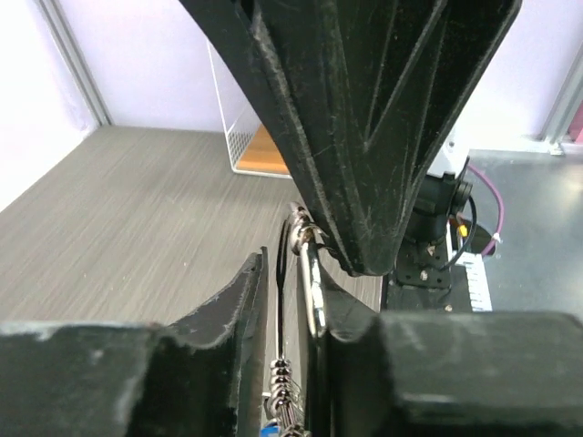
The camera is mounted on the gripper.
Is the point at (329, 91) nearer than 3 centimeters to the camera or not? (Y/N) N
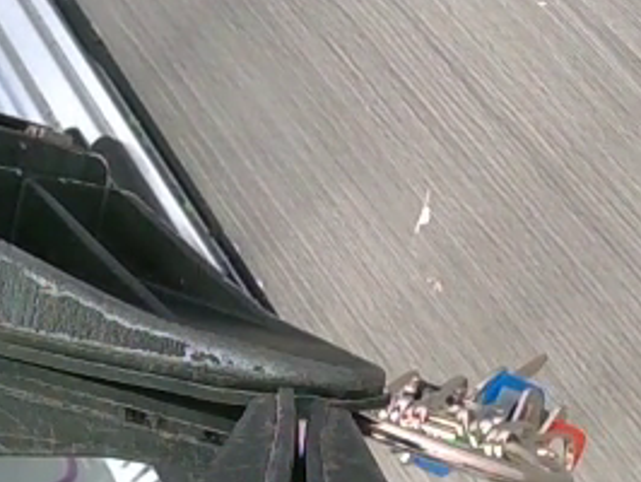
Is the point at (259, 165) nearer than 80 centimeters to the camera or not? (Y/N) Y
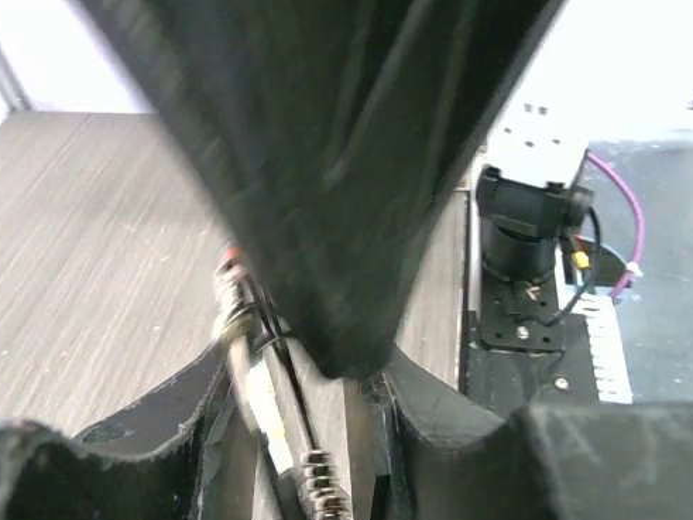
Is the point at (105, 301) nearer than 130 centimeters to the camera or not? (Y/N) Y
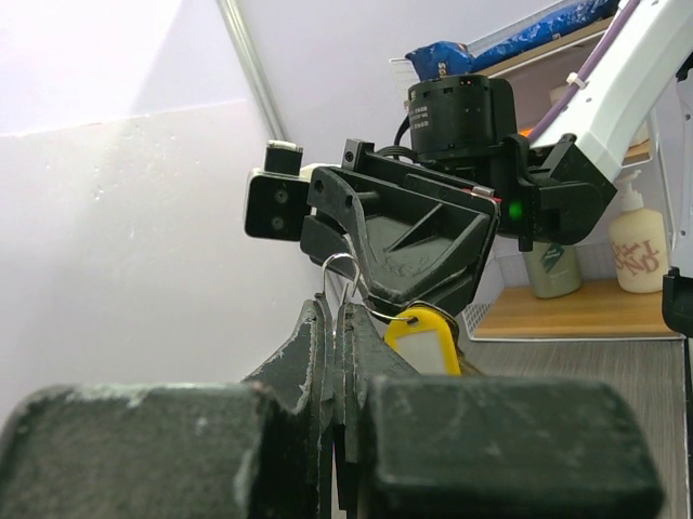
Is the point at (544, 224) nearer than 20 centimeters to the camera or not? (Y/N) N
